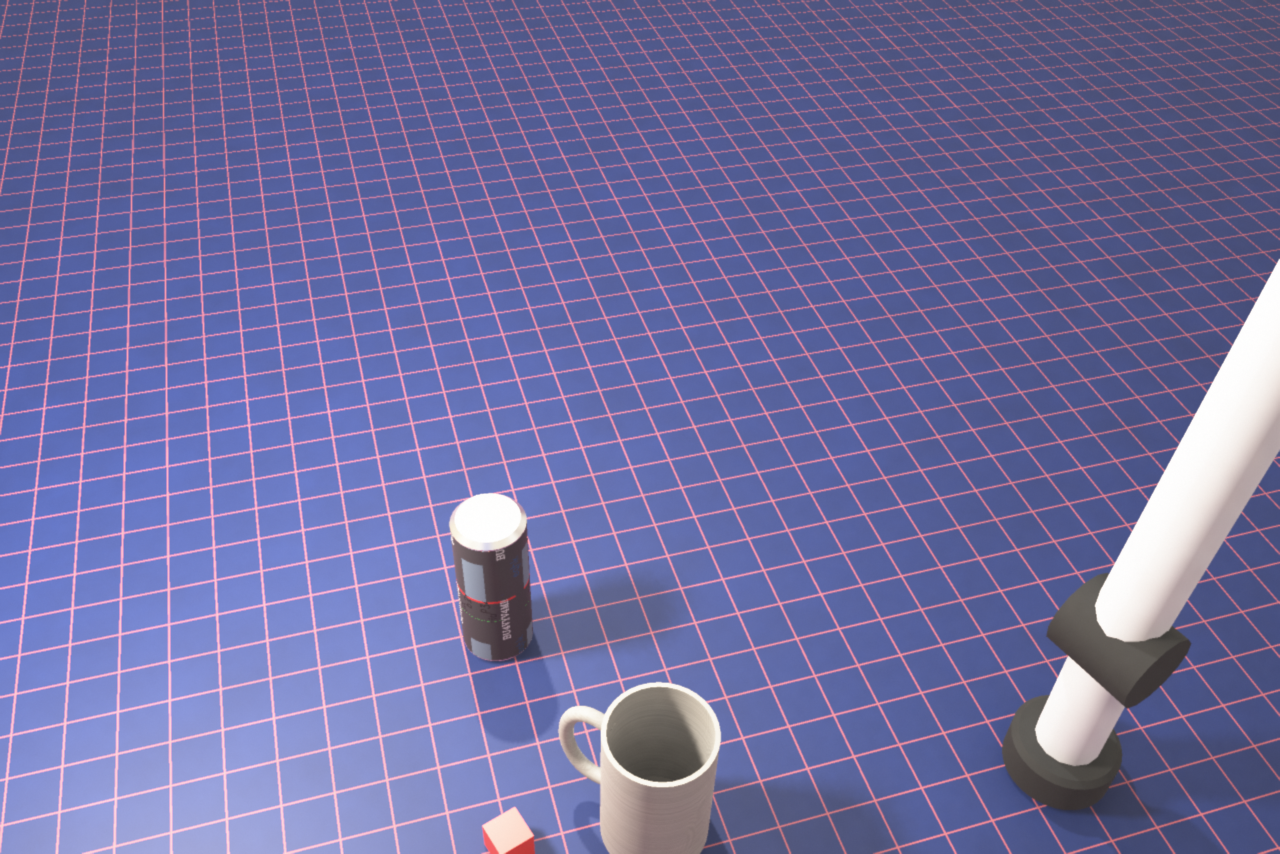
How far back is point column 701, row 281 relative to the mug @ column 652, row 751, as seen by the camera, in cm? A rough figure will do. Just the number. 45
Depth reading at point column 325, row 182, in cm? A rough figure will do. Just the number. 137
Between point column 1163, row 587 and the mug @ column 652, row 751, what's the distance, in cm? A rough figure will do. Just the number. 34
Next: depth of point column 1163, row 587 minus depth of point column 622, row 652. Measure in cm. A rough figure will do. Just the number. -22
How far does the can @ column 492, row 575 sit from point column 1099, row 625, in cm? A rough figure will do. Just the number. 39
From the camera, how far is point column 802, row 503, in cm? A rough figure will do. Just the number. 101
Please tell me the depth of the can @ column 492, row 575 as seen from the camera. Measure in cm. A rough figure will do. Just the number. 81
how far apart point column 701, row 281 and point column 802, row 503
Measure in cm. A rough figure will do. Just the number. 33
